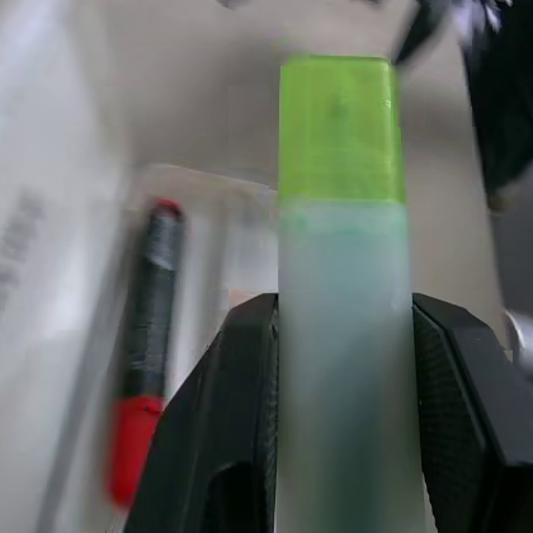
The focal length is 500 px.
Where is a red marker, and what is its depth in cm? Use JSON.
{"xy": [141, 402], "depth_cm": 18.3}
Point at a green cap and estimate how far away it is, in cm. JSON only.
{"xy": [339, 128], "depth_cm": 9.4}
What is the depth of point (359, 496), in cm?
7.8
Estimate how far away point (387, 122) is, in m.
0.095
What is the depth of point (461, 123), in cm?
33.3
